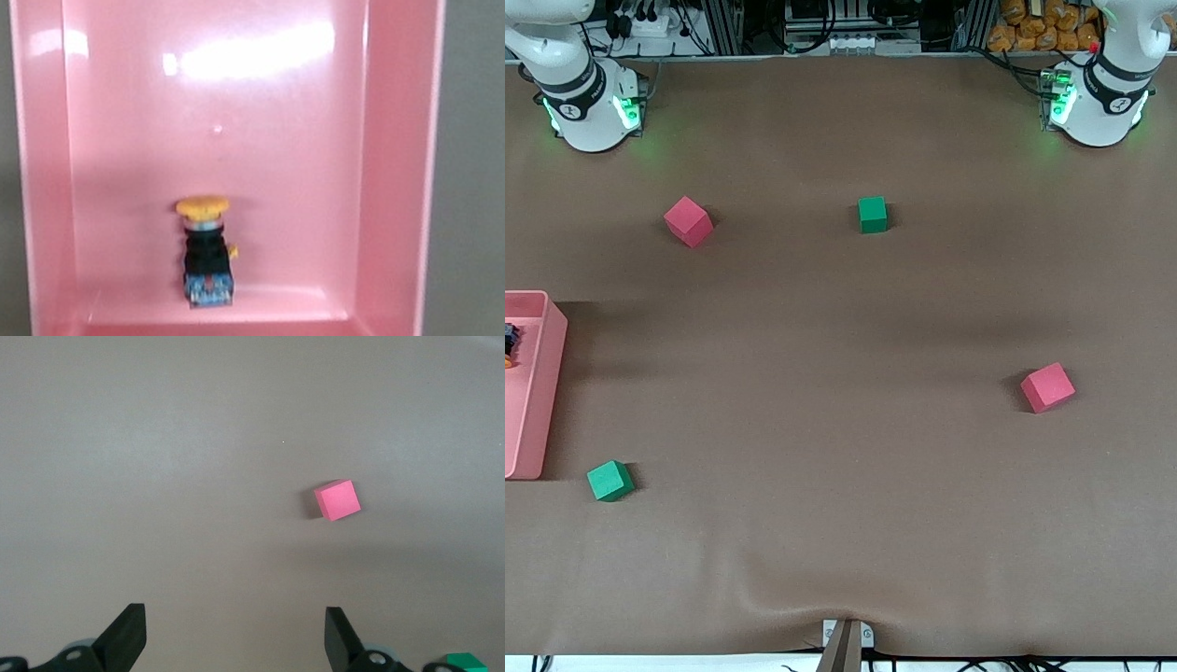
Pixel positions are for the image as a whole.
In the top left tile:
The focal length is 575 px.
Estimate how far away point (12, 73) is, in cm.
41.8
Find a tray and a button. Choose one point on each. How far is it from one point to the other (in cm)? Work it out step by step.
Tray: at (34, 160), depth ~ 35.1 cm
Button: at (205, 252), depth ~ 41.5 cm
Difference in the image plane ~ 12.3 cm
Depth difference = 41.5 - 35.1 = 6.4 cm
Straight-line distance = sqrt(difference in the image plane**2 + depth difference**2) = sqrt(12.3**2 + 6.4**2) = 13.9 cm
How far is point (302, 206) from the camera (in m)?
0.436
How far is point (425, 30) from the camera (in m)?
0.330
